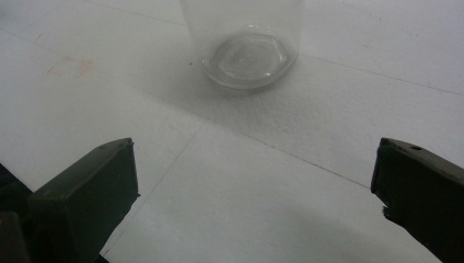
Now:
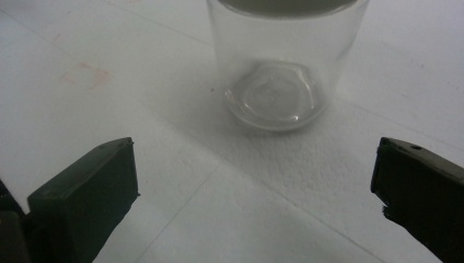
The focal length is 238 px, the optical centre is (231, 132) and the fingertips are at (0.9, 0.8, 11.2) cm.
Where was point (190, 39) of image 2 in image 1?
[165, 23]
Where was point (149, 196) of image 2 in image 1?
[142, 159]
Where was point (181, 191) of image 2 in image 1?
[170, 150]
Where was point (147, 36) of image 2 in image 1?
[124, 25]
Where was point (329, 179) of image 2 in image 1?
[302, 122]
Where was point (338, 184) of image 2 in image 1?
[310, 125]
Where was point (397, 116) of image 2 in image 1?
[359, 63]
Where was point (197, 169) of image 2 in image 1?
[183, 130]
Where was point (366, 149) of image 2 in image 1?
[333, 94]
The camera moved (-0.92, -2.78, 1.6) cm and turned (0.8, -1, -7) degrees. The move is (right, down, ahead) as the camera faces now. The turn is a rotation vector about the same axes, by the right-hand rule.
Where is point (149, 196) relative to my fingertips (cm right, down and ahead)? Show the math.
Same point in image 1: (142, 159)
Lens distortion: small
Corrected for the turn = (142, 159) rotated by (-0.8, 1, 7) degrees = (144, 151)
Disparity in y = 151 - 196 = -45 px
Pixels from centre = 151 - 132 = 19 px
Depth = (focal length * move down - pixels from centre * move ahead) / disparity = (238 * (-2.78) - 19 * 1.6) / (-45) = (-661.64 - 30.4) / (-45) = -692.04 / (-45) = 15.4 cm
Right of the camera = (x - centre x) * depth / focal length = (149 - 231) * 15.4 / 238 = -5.3 cm
Down from the camera = (y - centre y) * depth / focal length = (196 - 132) * 15.4 / 238 = 4.1 cm
From the fingertips = (right, down, depth) - fingertips = (-5.3, 4.1, 15.4) - (0.9, 0.8, 11.2) = (-6.2, 3.3, 4.2) cm
Between the fingers? no
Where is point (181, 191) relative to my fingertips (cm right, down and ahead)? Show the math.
Same point in image 1: (170, 150)
Lens distortion: small
Corrected for the turn = (170, 150) rotated by (-0.8, 1, 7) degrees = (172, 146)
Disparity in y = 146 - 191 = -45 px
Pixels from centre = 146 - 132 = 14 px
Depth = (focal length * move down - pixels from centre * move ahead) / disparity = (238 * (-2.78) - 14 * 1.6) / (-45) = (-661.64 - 22.4) / (-45) = -684.04 / (-45) = 15.2 cm
Right of the camera = (x - centre x) * depth / focal length = (181 - 231) * 15.2 / 238 = -3.2 cm
Down from the camera = (y - centre y) * depth / focal length = (191 - 132) * 15.2 / 238 = 3.8 cm
From the fingertips = (right, down, depth) - fingertips = (-3.2, 3.8, 15.2) - (0.9, 0.8, 11.2) = (-4.1, 3.0, 4.0) cm
Between the fingers? no
